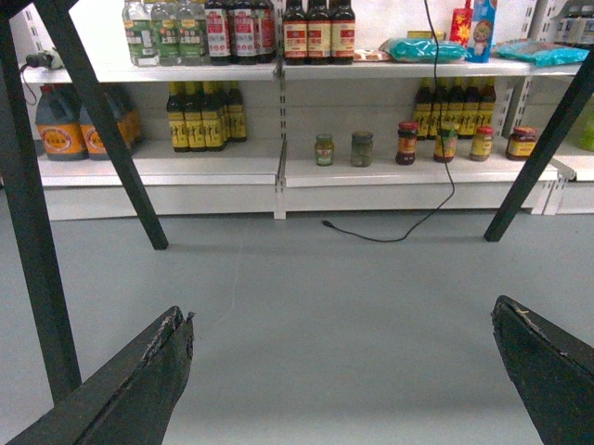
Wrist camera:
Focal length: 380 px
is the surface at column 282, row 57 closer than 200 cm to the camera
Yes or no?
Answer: yes
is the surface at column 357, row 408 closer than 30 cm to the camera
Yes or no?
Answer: no
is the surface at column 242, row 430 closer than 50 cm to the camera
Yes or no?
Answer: no
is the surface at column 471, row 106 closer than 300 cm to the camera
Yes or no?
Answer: yes
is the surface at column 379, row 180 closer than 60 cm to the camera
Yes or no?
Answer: no
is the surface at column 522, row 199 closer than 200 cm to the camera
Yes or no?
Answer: yes
